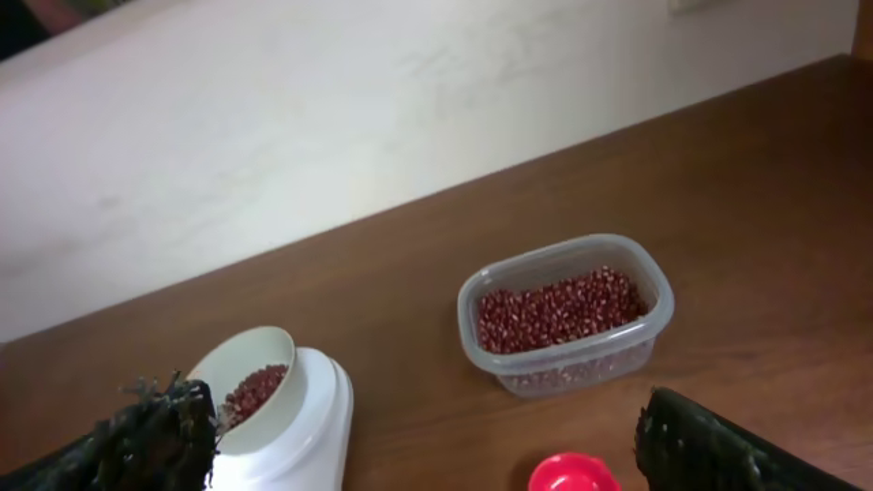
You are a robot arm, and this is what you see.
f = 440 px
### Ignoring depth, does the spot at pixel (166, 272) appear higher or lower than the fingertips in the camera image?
Higher.

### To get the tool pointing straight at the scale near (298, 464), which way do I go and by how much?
Left: 11 cm, down: 25 cm.

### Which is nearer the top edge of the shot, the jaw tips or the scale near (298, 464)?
The jaw tips.

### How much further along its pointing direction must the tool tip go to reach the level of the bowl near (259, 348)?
About 28 cm.

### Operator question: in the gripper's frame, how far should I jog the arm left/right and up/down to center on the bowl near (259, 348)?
Left: 17 cm, down: 21 cm.

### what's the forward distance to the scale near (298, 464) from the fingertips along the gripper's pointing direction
About 19 cm.

